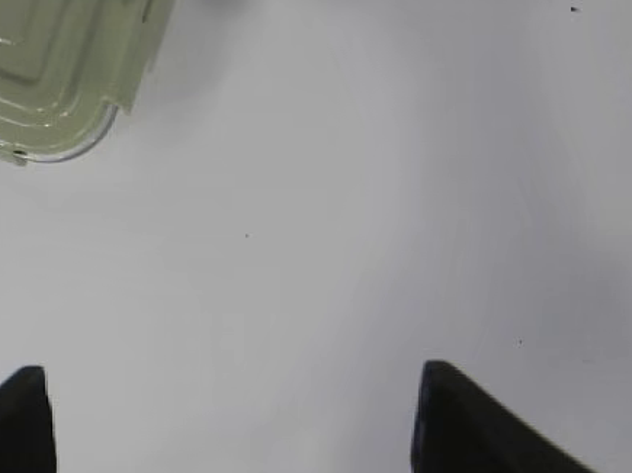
Horizontal alignment with the lunch box at 9,42 requires moving which way, left or right?
Left, no doubt.
In the gripper's own coordinates, how far up or down is the lunch box at 9,42 from its approach axis (cm)?
3.9 cm up in the wrist view.
Ignoring left-right and up-down, how far ahead of the fingers along the gripper's pointing direction is the lunch box at 9,42 (cm)?
Around 17.3 cm forward.
